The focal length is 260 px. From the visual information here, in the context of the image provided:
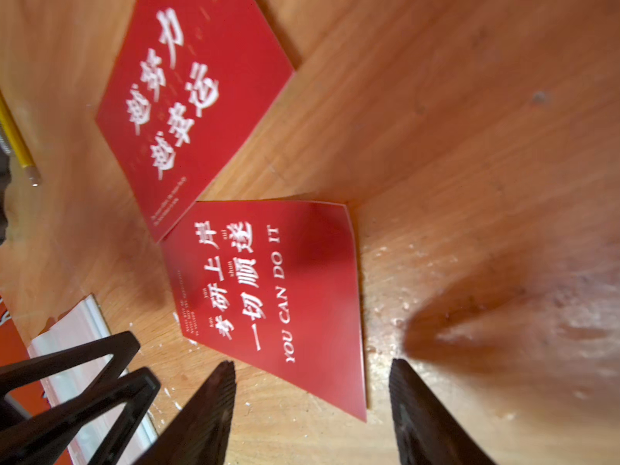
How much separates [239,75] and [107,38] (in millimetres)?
108

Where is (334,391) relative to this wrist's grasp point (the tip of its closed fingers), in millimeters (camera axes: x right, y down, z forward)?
(10, 22, 29)

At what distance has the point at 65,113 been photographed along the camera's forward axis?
0.675ft

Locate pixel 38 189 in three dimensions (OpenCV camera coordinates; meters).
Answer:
(-0.296, -0.044, 0.287)

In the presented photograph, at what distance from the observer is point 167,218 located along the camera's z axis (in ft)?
0.54

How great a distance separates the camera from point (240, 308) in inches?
5.85

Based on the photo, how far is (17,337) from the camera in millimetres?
635

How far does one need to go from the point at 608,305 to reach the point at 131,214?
9.49 inches

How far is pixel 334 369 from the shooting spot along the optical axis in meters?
0.12

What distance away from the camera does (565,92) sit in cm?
6.0

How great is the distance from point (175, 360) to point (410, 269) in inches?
8.03

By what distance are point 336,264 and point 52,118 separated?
0.902 ft

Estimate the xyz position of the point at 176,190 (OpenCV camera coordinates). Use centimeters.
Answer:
(-7.7, -2.3, 15.2)

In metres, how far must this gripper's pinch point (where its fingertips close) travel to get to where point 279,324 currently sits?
0.04

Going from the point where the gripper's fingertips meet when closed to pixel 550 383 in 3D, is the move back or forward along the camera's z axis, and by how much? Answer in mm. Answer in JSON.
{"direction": "back", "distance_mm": 19}

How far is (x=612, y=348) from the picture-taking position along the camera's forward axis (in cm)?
6.8

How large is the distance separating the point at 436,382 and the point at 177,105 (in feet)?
0.54

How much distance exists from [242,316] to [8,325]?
85.7 centimetres

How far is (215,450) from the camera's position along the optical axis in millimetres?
83

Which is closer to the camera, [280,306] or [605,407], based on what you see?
[605,407]

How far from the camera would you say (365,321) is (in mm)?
106

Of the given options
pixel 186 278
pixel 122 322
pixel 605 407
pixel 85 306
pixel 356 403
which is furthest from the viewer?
pixel 85 306

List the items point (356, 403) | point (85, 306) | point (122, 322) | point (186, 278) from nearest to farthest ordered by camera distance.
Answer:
point (356, 403) → point (186, 278) → point (122, 322) → point (85, 306)

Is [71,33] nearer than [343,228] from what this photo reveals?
No

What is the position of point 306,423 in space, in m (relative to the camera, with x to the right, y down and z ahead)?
(-0.002, 0.097, 0.144)

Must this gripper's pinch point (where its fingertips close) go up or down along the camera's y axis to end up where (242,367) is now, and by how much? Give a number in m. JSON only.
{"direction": "down", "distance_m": 0.029}

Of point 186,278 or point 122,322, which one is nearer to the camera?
point 186,278
